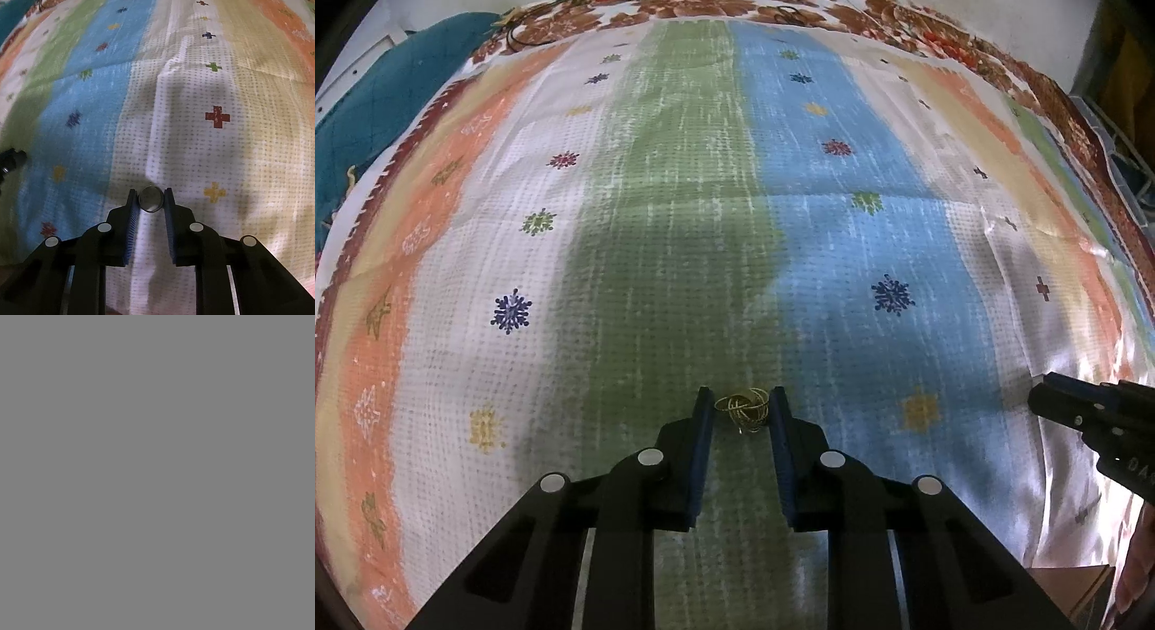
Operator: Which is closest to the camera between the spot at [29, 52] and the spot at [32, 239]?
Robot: Of the spot at [29, 52] and the spot at [32, 239], the shallower in depth is the spot at [32, 239].
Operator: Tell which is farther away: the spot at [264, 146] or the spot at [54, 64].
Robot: Of the pair the spot at [264, 146] and the spot at [54, 64], the one farther out is the spot at [54, 64].
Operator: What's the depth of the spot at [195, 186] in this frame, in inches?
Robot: Measured from the camera, the spot at [195, 186] is 4.7 inches away.
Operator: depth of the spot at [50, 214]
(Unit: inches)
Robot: In this image, the depth of the spot at [50, 214] is roughly 5.3 inches.
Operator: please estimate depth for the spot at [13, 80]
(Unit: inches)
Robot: The estimated depth of the spot at [13, 80] from the camera is 8.7 inches.
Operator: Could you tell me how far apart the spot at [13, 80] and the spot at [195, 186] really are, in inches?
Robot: A string stretched from the spot at [13, 80] to the spot at [195, 186] would measure 14.2 inches.
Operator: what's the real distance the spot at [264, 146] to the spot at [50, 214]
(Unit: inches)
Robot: The distance of the spot at [264, 146] from the spot at [50, 214] is about 7.7 inches.
